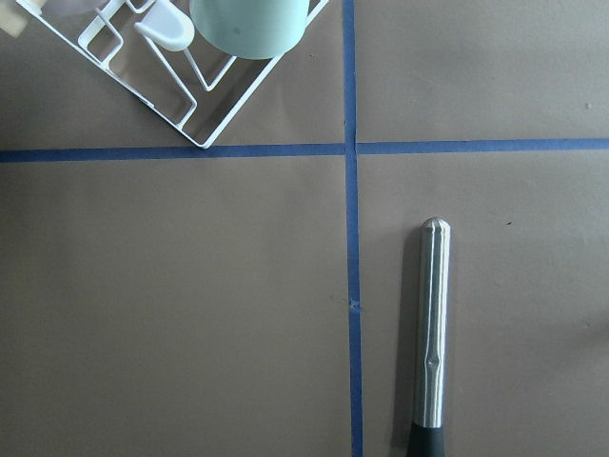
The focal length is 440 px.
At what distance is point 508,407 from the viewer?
1.276 feet

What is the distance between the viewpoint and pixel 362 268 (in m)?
0.378

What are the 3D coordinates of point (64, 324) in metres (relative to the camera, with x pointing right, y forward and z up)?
(-0.202, 0.371, -0.078)

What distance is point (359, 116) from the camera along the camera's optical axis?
37.3 cm

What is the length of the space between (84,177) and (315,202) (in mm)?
193

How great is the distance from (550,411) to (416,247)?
0.191 meters

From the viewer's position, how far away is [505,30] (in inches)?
14.72

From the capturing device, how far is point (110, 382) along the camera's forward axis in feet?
1.229

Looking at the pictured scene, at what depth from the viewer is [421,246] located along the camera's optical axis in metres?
0.375

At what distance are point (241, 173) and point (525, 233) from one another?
0.250 metres

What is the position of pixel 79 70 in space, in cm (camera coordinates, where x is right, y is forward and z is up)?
(-18.5, 36.2, 13.2)

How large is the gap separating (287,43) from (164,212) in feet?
0.575

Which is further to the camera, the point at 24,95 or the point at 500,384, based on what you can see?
the point at 500,384

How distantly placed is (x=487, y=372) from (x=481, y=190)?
0.520 feet

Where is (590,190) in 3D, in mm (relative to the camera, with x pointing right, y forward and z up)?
(248, 383, 35)

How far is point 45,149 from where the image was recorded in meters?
0.364

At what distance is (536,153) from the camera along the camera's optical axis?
380 millimetres

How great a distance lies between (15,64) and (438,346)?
41.8 cm

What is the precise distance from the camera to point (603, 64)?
378 mm
